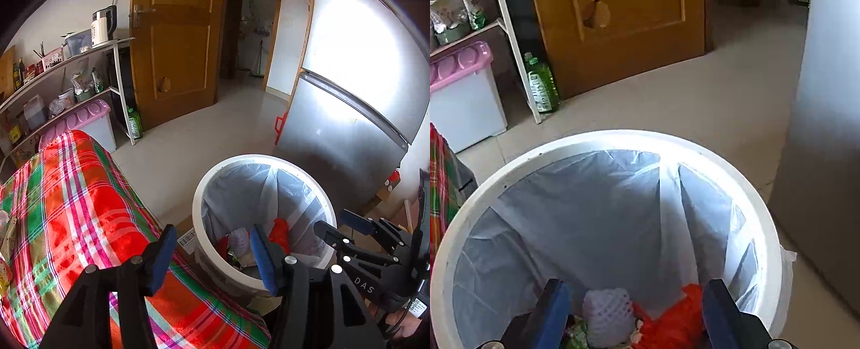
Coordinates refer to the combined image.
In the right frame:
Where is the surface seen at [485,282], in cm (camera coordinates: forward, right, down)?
(22.9, -13.2, 8.7)

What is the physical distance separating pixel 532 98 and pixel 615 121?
325 millimetres

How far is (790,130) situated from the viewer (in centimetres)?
56.8

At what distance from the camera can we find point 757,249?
190 mm

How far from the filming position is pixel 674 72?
4.528 ft

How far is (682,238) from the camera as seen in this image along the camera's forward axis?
0.295 metres

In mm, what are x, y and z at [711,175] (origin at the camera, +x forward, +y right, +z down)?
(241, 51, 1)

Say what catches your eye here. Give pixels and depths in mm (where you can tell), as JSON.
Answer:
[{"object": "green bottle", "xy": [542, 88], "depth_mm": 1119}, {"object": "white foam net", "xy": [606, 317]}, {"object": "crumpled red plastic bag", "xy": [668, 344], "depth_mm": 237}, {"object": "pink-lidded box", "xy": [454, 88], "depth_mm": 906}, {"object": "white trash bin", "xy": [609, 231], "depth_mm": 313}]

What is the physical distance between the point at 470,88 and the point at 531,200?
0.894 metres

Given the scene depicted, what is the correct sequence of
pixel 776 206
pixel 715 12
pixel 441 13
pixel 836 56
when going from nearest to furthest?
pixel 836 56
pixel 776 206
pixel 441 13
pixel 715 12

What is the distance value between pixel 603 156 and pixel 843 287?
0.573 m

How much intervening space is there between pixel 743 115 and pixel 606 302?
97.4cm

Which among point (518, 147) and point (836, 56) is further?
point (518, 147)

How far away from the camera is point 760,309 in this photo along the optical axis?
0.498 ft

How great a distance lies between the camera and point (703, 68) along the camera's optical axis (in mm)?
1413

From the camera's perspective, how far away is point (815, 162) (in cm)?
53.2

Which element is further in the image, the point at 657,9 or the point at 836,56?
the point at 657,9

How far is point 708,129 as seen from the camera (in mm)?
1066
